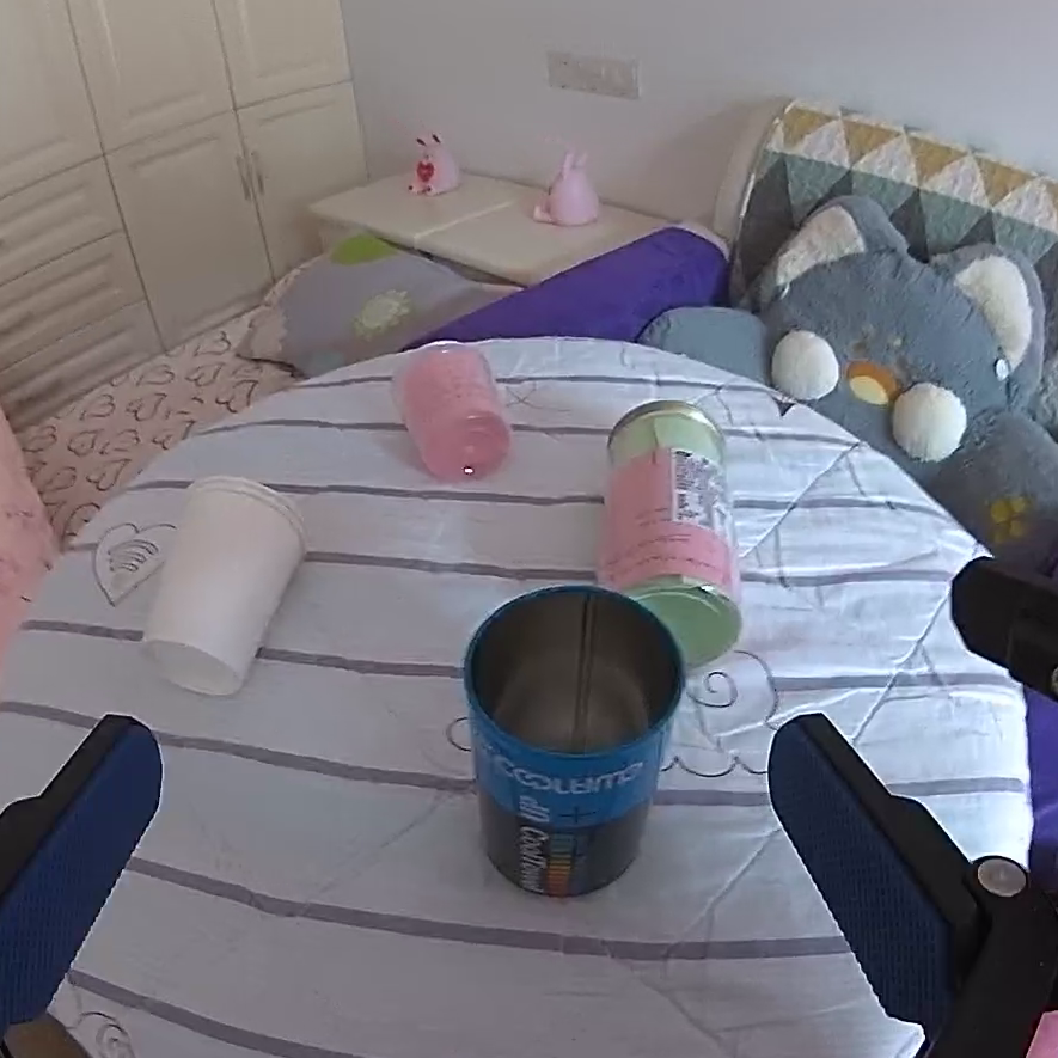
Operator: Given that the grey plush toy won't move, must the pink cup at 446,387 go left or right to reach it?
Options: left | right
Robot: right
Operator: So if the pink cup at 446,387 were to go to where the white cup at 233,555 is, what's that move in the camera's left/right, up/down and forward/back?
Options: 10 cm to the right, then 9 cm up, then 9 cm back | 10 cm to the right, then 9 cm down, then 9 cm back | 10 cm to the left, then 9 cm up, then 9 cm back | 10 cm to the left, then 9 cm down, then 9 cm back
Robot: 10 cm to the left, then 9 cm down, then 9 cm back
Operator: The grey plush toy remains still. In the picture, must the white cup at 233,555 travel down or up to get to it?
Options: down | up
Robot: up
